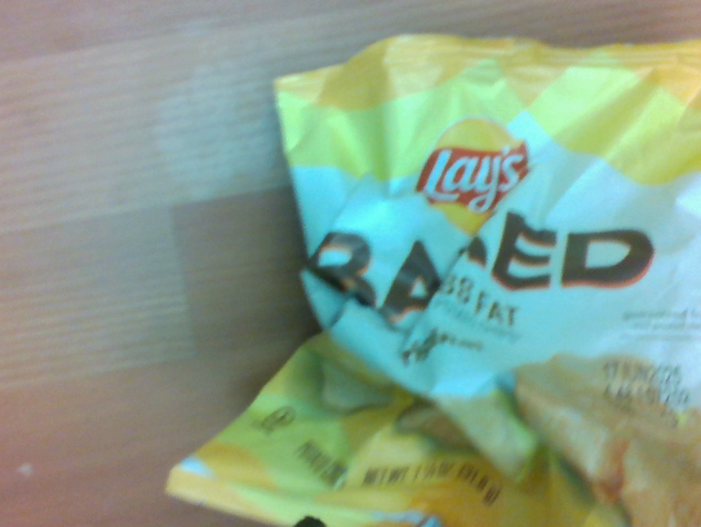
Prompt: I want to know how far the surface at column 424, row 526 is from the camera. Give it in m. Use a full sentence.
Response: In this image, the depth of the surface at column 424, row 526 is roughly 0.161 m.

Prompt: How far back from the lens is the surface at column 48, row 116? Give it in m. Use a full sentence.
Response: The camera sees the surface at column 48, row 116 at a depth of 0.189 m.

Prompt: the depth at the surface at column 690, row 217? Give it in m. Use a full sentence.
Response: The camera is separated from the surface at column 690, row 217 by 0.151 m.

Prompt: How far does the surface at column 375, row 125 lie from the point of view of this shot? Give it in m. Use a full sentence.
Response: The surface at column 375, row 125 lies at roughly 0.163 m from the camera.

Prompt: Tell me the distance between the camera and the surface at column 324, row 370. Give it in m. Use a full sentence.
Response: From the lens, the surface at column 324, row 370 is about 0.182 m away.

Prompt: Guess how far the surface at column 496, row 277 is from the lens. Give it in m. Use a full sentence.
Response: The surface at column 496, row 277 has a depth from the camera of 0.156 m.

